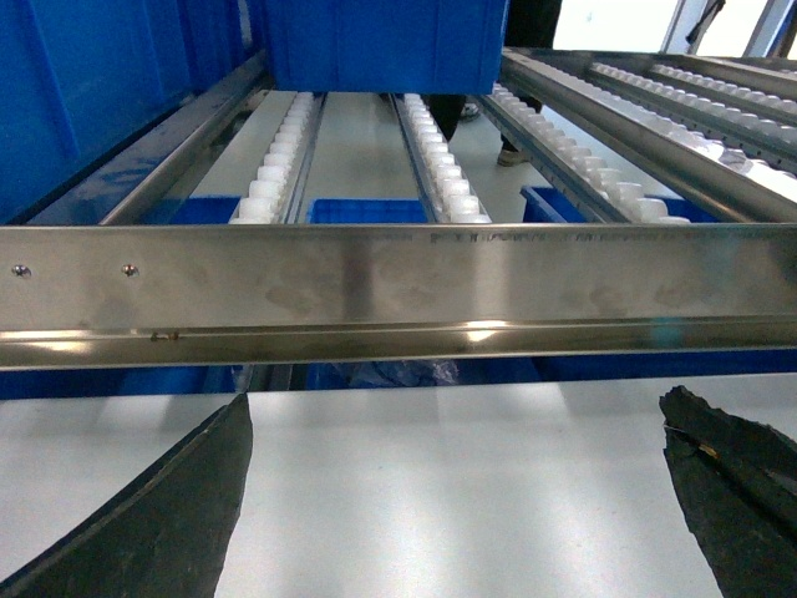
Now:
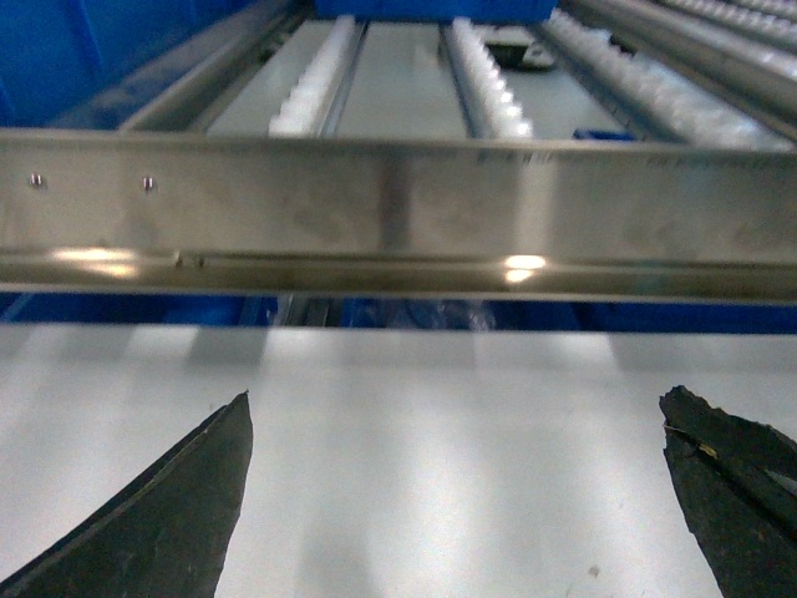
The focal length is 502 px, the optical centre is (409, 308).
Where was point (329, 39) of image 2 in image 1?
[290, 115]
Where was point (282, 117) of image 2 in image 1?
[251, 197]
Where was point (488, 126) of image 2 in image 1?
[440, 201]
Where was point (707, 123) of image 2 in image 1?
[629, 194]
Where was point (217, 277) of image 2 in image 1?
[193, 350]
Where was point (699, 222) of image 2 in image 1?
[625, 285]
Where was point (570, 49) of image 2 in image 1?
[511, 119]
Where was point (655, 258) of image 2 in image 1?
[591, 316]
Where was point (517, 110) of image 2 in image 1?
[464, 186]
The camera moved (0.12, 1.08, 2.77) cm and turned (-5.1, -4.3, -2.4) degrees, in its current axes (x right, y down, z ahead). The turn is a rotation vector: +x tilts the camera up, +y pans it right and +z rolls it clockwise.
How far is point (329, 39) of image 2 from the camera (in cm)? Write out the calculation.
In image 1: (290, 115)
Lens distortion: small
Without the rotation = (290, 115) rotated by (5.1, 4.3, 2.4) degrees = (335, 61)
Disparity in y = 61 - 39 = 22 px
Pixels from centre = 61 - 308 = -247 px
Depth = (focal length * move down - pixels from centre * move ahead) / disparity = (502 * 1.08 - (-247) * 2.77) / 22 = (542.16 - (-684.19)) / 22 = 1226.35 / 22 = 55.7 cm
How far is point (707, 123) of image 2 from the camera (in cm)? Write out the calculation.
In image 1: (629, 194)
Lens distortion: small
Without the rotation = (629, 194) rotated by (5.1, 4.3, 2.4) degrees = (688, 151)
Disparity in y = 151 - 123 = 28 px
Pixels from centre = 151 - 308 = -157 px
Depth = (focal length * move down - pixels from centre * move ahead) / disparity = (502 * 1.08 - (-157) * 2.77) / 28 = (542.16 - (-434.89)) / 28 = 977.05 / 28 = 34.9 cm
